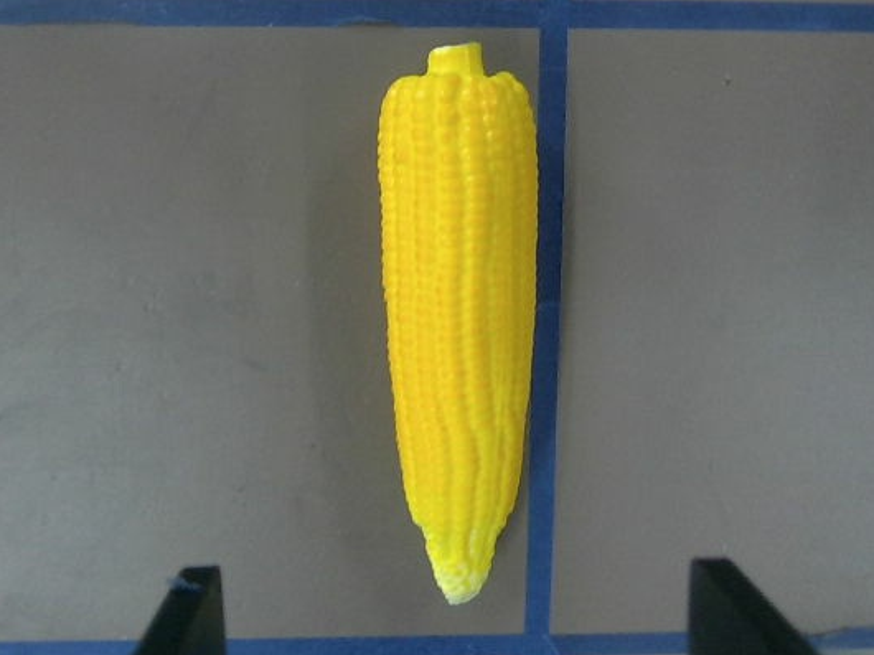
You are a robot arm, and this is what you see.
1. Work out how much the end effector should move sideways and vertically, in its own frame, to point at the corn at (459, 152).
0.3in right, then 3.8in up
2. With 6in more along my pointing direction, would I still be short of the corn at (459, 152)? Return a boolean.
false
